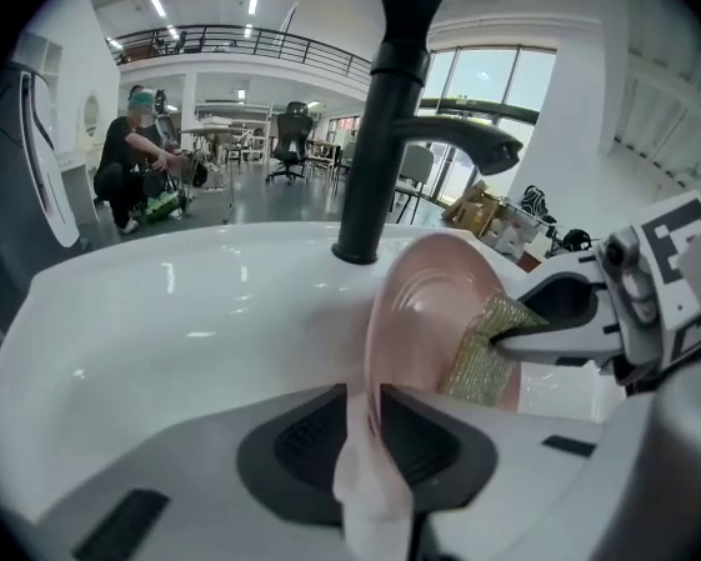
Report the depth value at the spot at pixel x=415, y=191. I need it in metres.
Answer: around 1.62 m
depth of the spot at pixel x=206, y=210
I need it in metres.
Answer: around 1.41 m
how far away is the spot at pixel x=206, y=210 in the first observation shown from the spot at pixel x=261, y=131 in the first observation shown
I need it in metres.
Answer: around 4.19 m
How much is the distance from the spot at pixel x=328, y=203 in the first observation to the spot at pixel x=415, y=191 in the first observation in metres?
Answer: around 1.02 m
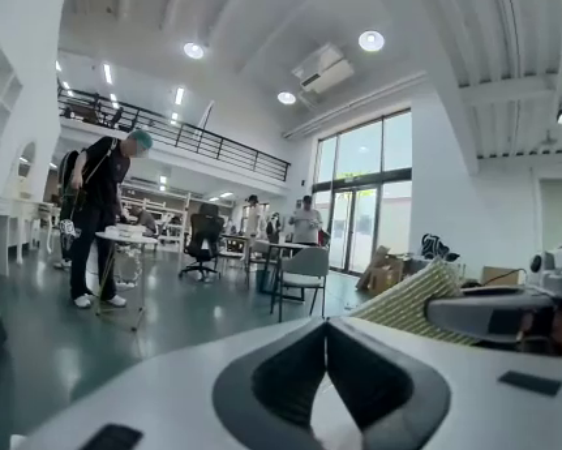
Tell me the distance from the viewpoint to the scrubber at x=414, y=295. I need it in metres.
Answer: around 0.15 m
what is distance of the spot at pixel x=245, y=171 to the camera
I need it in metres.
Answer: around 6.11 m
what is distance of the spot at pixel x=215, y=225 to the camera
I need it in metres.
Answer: around 3.01 m
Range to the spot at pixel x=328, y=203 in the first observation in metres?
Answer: around 2.16 m
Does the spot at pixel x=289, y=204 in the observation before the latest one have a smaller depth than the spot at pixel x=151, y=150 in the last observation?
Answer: yes
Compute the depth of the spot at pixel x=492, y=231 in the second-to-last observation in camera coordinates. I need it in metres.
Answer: around 2.59 m
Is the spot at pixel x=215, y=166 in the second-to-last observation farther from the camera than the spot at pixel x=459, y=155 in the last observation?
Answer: yes
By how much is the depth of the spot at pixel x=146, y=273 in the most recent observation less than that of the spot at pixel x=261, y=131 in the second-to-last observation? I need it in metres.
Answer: 1.19 m
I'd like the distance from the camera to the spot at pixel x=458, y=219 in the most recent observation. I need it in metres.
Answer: around 2.57 m
